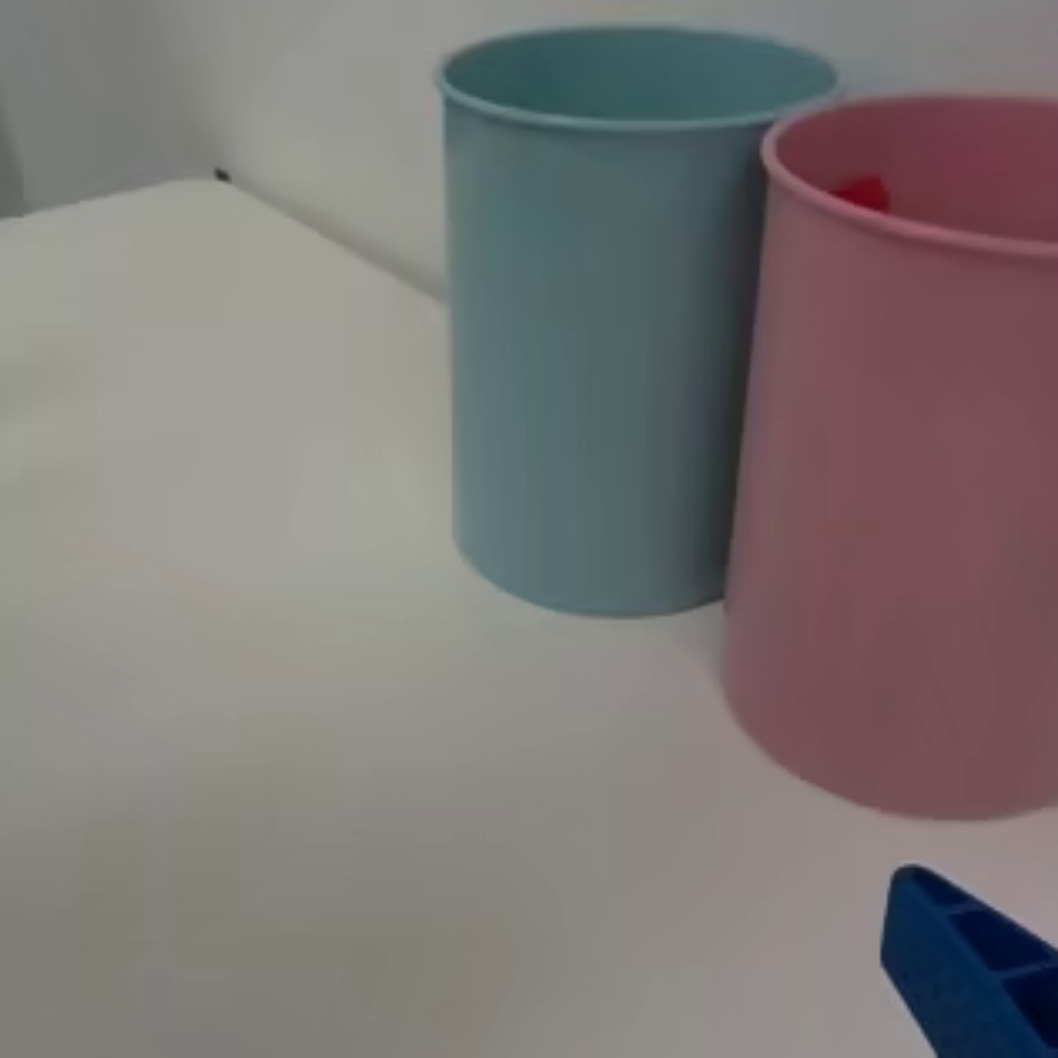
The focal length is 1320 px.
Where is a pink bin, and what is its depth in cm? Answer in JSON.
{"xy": [969, 460], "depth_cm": 40.3}
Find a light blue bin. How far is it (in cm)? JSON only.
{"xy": [600, 229], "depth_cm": 49.4}
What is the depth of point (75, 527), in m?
0.671
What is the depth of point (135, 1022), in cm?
42.1
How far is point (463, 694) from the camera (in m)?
0.553
